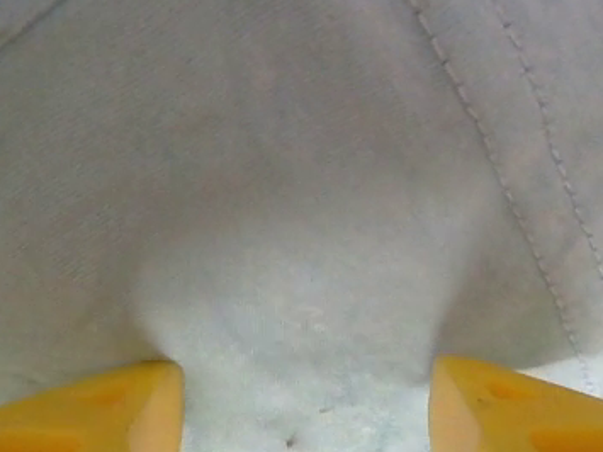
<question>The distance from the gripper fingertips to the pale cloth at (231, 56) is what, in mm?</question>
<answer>51</answer>
